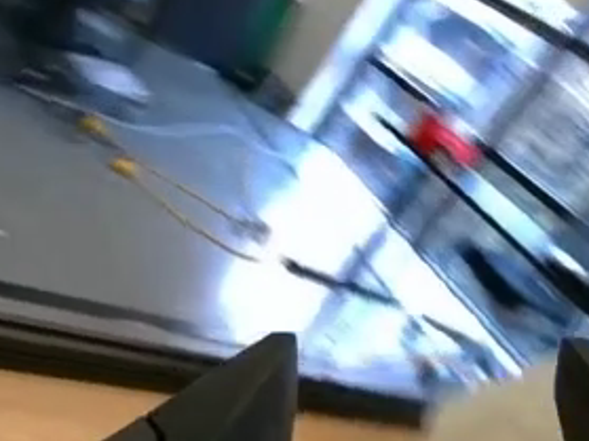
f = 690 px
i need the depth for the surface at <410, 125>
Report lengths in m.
2.760 meters
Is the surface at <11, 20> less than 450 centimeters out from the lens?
yes
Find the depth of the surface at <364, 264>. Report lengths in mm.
3605 millimeters
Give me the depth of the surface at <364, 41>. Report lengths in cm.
521.1 centimeters
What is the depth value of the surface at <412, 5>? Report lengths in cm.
510.8 centimeters
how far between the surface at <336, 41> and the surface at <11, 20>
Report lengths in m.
2.660 meters
